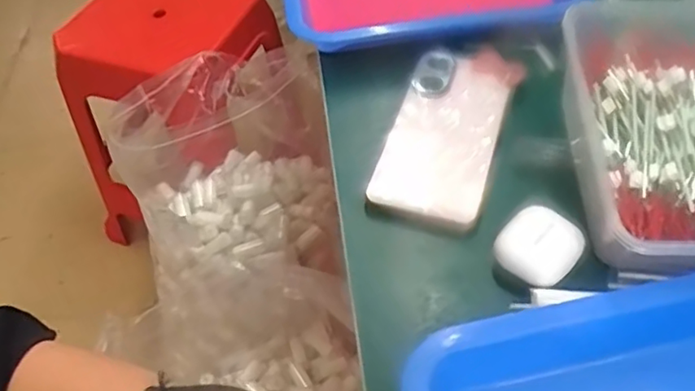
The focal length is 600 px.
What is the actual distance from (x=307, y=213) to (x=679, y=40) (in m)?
0.597

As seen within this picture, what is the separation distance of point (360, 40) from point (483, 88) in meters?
0.119

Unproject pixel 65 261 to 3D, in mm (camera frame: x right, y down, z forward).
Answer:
(-677, 157, 1441)

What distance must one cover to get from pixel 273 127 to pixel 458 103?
0.619 metres

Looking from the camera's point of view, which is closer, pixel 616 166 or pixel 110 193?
pixel 616 166

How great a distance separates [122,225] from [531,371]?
1.151 meters

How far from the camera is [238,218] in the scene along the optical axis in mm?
863

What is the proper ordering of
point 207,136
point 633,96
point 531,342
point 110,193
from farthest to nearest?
1. point 110,193
2. point 207,136
3. point 633,96
4. point 531,342

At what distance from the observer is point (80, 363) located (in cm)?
25.1

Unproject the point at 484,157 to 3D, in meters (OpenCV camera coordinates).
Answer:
(0.098, -0.027, 0.427)

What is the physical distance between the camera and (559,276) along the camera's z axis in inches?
14.08

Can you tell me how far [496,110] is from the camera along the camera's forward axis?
45.8 centimetres

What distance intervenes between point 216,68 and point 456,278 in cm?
73.8

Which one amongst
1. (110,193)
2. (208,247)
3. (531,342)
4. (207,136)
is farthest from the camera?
(110,193)

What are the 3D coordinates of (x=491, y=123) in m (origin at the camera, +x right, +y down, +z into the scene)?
(0.108, -0.054, 0.450)

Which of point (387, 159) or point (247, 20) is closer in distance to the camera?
point (387, 159)

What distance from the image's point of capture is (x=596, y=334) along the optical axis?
31.9 cm

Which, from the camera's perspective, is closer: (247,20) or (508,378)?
(508,378)

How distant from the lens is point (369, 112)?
48.0 centimetres

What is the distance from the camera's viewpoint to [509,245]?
36.1 centimetres

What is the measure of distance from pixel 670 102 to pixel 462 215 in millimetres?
139

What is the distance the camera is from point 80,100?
3.484ft

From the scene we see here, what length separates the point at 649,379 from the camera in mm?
320
